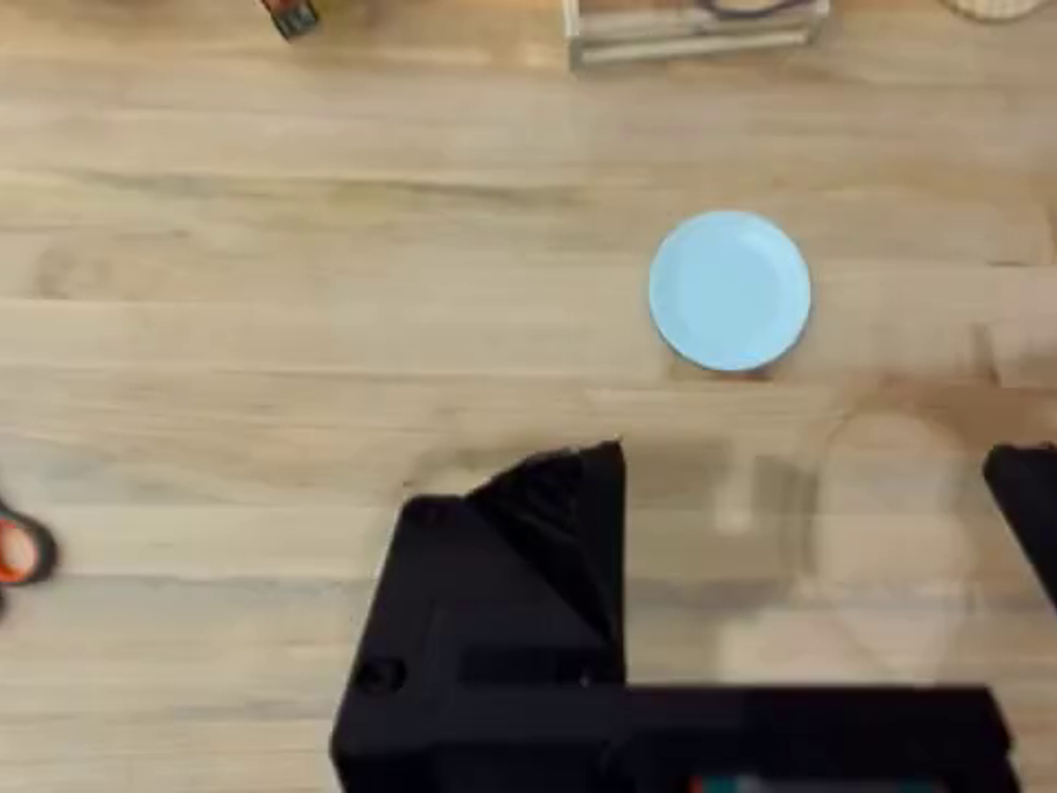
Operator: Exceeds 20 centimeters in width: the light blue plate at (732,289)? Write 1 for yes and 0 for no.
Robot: 0
